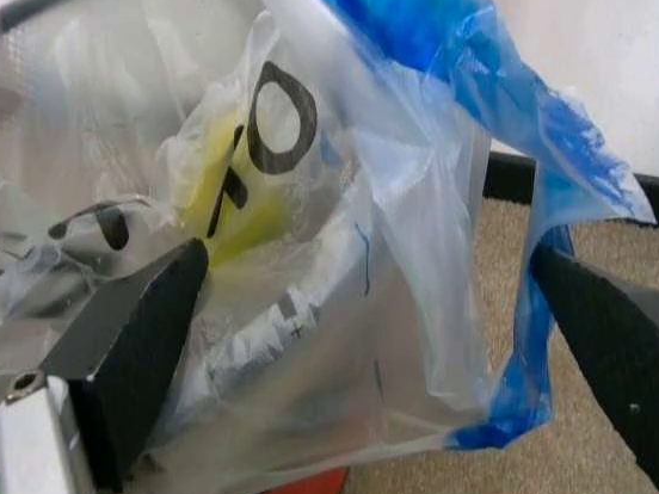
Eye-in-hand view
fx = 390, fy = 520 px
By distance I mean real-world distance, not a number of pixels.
**Question:** Kindly provide the distance between point (579, 418) and point (482, 258). Tell me briefly.
**Answer:** Somewhere around 6.1 in.

**Question:** Of point (523, 192) and point (353, 481), which one is farther from the camera? Tell me briefly.
**Answer:** point (523, 192)

**Question:** Please identify which of point (579, 418) and point (482, 258) is nearest the camera. Answer in a sentence.
**Answer:** Point (579, 418) is closer to the camera.

**Question:** Kindly provide the distance between point (617, 57) and point (624, 82). Answer in a sentence.
**Answer:** They're about 0.9 in apart.

**Question:** Could you check if point (510, 474) is closer to the camera than 30 in?
**Answer:** Yes

**Question:** Give me the depth of point (624, 82). Tell me briefly.
**Answer:** 14.9 in from the camera.

**Question:** Can you estimate how far point (353, 481) is from point (510, 474)? Tell me briefly.
**Answer:** Roughly 5.2 in.

**Question:** Does the gap between the lens and point (617, 57) exceed 7 in?
**Answer:** Yes

